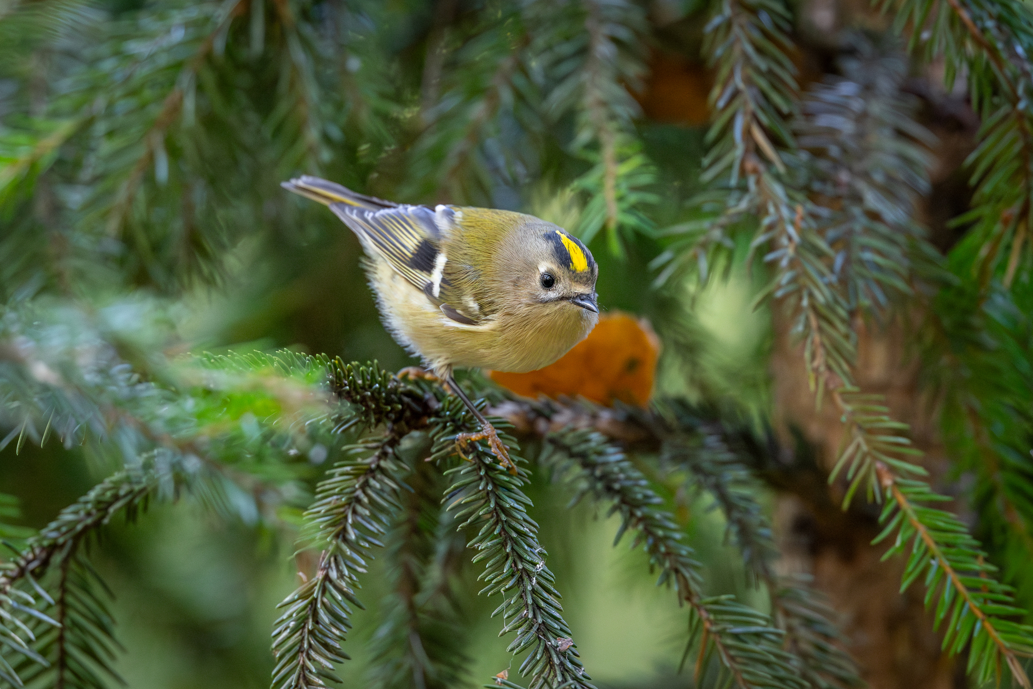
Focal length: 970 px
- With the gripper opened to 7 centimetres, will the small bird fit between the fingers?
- yes
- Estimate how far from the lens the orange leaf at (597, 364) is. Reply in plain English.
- From where the picture was taken, the orange leaf at (597, 364) is about 23.7 centimetres away.
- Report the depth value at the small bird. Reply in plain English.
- The scene depth at the small bird is 24.7 centimetres.
